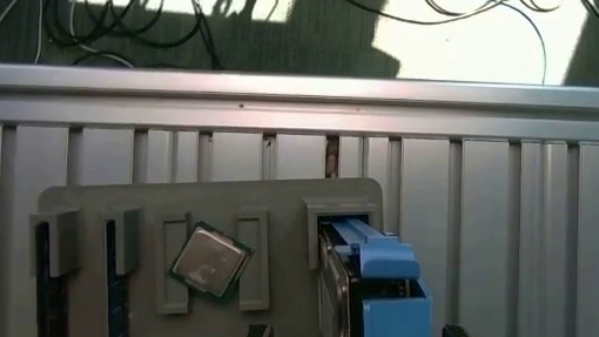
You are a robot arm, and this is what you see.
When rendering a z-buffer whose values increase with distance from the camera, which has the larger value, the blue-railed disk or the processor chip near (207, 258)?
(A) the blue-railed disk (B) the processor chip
(B)
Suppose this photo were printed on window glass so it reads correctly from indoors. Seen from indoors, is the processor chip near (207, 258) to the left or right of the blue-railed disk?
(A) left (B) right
(A)
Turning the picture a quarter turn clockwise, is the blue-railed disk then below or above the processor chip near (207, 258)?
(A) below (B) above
(A)
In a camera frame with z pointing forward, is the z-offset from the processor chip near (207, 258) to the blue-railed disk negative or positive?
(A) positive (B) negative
(B)
